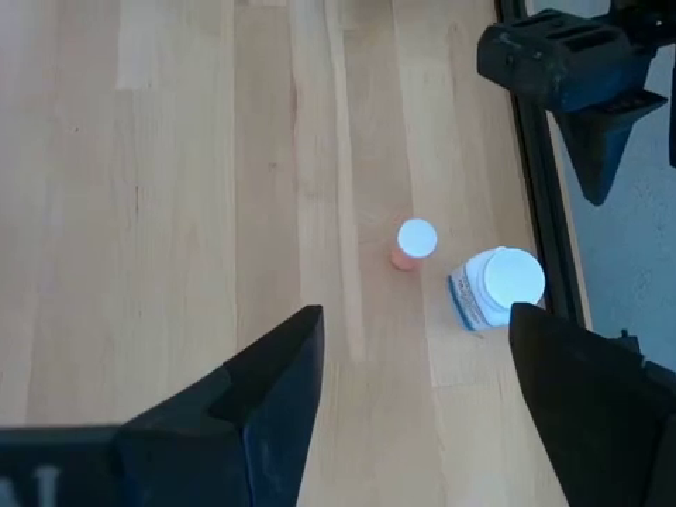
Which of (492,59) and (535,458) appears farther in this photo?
(535,458)

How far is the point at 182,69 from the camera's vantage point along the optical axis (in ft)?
1.306

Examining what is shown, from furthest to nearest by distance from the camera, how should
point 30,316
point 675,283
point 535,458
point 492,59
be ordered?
point 675,283
point 30,316
point 535,458
point 492,59

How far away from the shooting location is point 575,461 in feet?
0.251

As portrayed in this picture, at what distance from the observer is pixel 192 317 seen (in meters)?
0.349

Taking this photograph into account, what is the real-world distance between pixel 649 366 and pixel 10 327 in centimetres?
39.6

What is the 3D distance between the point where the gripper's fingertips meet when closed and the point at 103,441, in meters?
0.081

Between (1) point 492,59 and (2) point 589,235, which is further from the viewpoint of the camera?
(2) point 589,235

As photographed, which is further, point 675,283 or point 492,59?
point 675,283

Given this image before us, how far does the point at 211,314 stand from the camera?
350 mm

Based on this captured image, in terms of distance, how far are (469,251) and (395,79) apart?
165mm

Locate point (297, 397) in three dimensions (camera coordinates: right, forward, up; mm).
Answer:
(-7, 84, -26)

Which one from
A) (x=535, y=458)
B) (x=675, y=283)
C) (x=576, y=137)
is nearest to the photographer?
(x=576, y=137)

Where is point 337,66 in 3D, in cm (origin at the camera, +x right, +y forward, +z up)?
(0.0, 40.1, 16.3)

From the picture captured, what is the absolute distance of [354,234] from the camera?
36.6cm

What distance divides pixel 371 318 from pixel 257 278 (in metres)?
0.092

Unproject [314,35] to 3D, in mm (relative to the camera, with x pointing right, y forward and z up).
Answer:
(-20, 408, 193)

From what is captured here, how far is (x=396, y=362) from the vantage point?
34.2 centimetres

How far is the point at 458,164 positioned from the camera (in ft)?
1.250

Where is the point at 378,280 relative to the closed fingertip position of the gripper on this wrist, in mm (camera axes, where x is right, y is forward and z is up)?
(11, 249, -3)

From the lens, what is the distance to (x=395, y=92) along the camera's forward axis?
397 millimetres

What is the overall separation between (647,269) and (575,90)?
1.303 metres

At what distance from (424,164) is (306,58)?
5.50 inches

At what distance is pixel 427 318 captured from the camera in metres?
0.350

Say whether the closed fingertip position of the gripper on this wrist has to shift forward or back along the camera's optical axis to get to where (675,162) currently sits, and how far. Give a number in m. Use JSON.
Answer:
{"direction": "forward", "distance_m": 0.136}

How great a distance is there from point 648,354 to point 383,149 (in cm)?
114.8

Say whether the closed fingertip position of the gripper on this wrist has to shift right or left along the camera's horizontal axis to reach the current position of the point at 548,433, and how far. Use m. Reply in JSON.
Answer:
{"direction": "right", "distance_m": 0.020}
